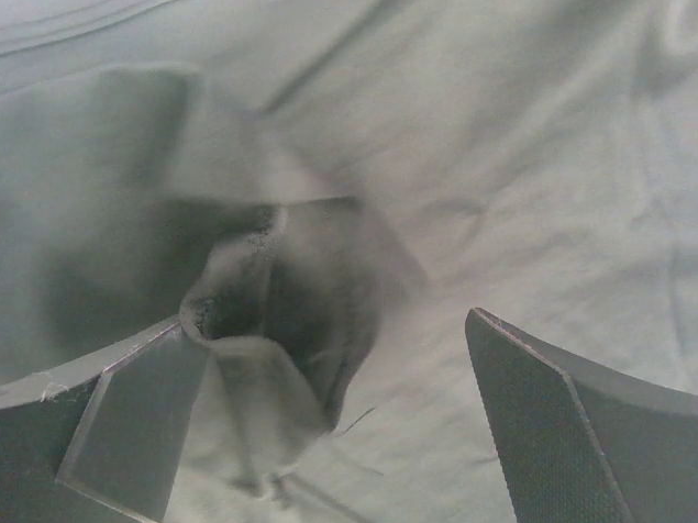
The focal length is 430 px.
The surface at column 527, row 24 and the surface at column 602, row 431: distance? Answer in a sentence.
Taking depth into account, the surface at column 527, row 24 and the surface at column 602, row 431 are 135 mm apart.
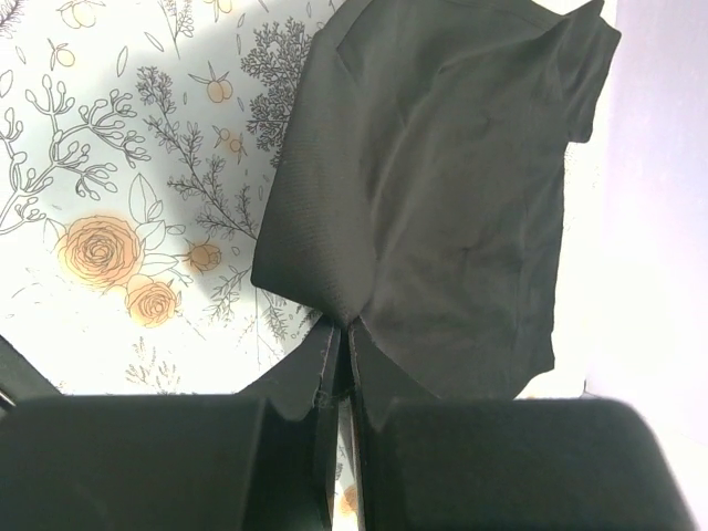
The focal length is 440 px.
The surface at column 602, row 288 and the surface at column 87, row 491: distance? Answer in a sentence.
Taking depth into account, the surface at column 602, row 288 and the surface at column 87, row 491 are 934 mm apart.
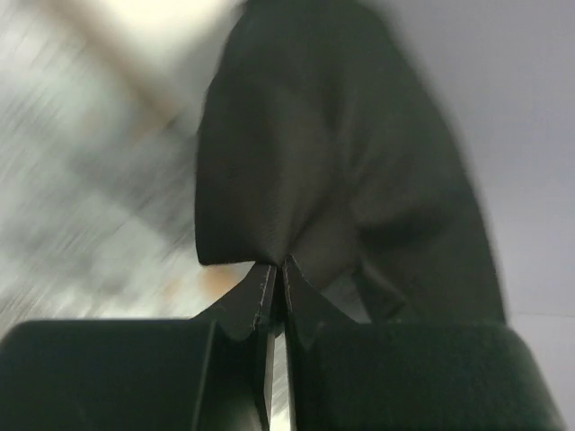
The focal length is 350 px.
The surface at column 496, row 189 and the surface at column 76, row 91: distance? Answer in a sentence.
Taking depth into account, the surface at column 496, row 189 and the surface at column 76, row 91 are 641 mm apart.
